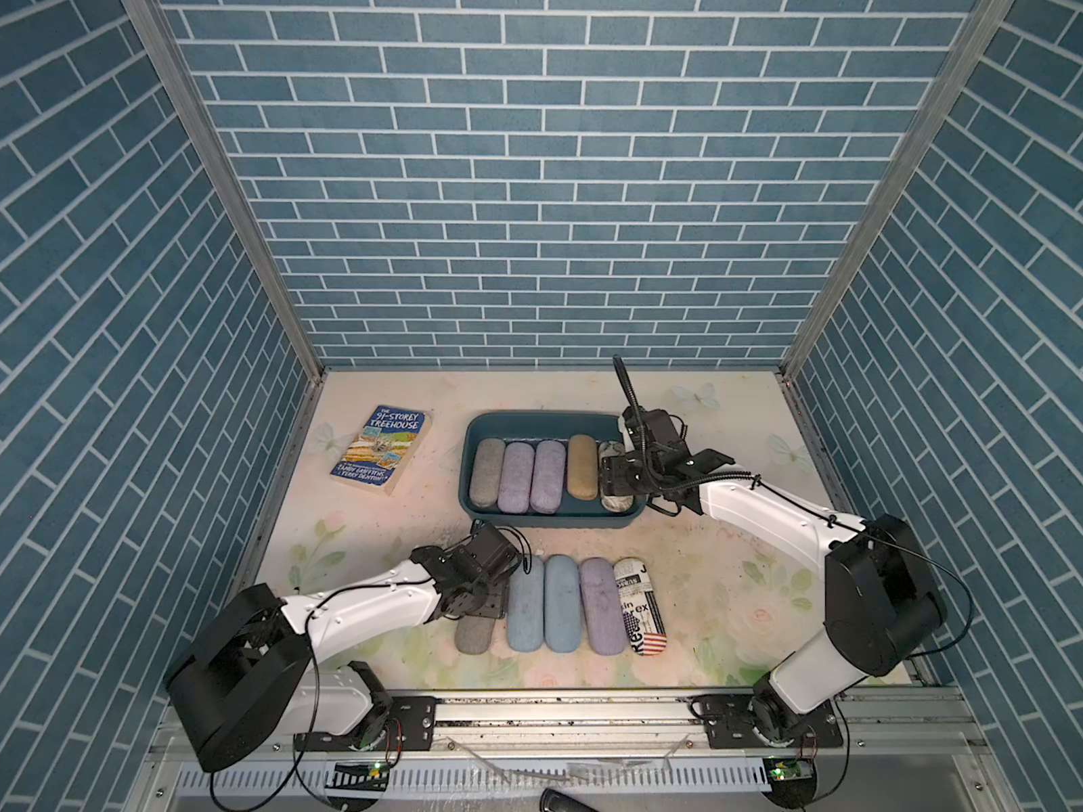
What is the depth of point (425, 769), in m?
0.717
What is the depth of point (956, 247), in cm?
78.7
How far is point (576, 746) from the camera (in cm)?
74.4
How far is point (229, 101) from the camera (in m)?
0.809
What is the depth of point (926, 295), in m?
0.843
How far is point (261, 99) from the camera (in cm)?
80.8
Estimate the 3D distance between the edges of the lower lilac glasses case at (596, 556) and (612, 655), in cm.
16.3
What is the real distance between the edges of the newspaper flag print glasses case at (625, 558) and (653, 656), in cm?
15.9
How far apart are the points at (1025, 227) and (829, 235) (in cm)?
35.0
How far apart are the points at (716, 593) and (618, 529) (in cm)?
20.3
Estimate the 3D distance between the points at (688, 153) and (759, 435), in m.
0.608
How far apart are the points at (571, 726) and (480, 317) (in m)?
0.822
